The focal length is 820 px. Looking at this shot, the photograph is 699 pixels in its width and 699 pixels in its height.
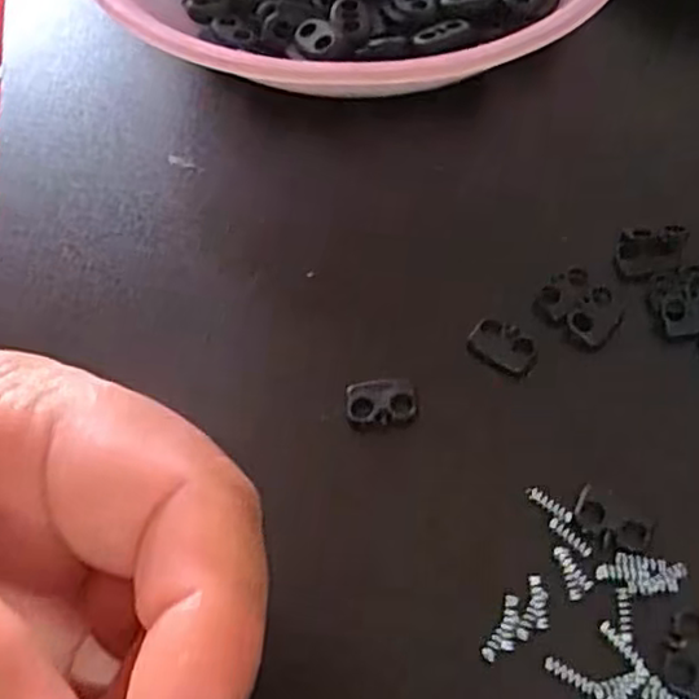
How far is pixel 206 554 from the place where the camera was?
4.64 inches

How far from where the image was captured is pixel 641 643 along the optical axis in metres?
0.177

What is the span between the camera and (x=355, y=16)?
0.905 ft

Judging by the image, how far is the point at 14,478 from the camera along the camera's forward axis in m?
0.128

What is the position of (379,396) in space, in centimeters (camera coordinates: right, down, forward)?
(0.8, 1.2, 21.2)

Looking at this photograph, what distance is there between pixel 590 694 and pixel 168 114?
983 millimetres

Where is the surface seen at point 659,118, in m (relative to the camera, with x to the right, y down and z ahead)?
(0.126, -0.094, 0.313)

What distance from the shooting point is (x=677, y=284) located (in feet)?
0.720

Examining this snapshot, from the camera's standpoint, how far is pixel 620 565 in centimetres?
18.4

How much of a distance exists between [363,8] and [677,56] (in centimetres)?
12.2

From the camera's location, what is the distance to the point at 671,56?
0.959 feet

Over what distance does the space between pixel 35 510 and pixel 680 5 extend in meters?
0.271

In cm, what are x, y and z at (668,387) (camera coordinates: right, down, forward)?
(8.4, 1.0, 21.0)

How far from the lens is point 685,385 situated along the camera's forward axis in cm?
20.9

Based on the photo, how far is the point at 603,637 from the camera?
0.178 metres

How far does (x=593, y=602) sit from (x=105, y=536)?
109 millimetres

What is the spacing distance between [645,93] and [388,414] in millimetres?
188
